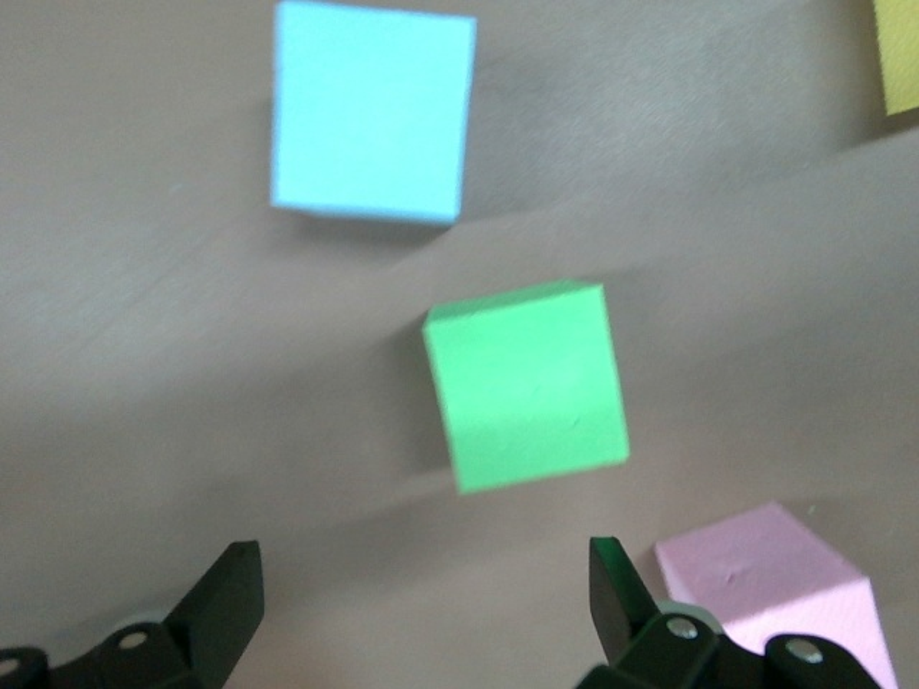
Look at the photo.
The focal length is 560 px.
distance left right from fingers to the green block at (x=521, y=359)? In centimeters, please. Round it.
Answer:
Right by 3 cm
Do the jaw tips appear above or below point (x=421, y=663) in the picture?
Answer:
Above
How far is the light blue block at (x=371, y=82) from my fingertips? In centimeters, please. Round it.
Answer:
14 cm
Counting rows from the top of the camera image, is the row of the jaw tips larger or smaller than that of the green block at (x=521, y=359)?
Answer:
Larger
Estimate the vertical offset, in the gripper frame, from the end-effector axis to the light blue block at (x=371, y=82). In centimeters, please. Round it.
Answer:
Up by 14 cm
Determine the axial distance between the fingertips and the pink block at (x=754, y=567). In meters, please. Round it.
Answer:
0.06 m
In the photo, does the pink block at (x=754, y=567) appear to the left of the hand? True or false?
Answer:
False
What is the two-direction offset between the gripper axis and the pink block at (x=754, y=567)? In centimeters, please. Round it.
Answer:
Right by 13 cm, down by 4 cm
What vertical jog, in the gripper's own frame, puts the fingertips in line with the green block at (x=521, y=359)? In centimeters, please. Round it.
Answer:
Up by 5 cm
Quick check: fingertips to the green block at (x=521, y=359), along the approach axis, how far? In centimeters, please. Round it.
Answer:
3 cm
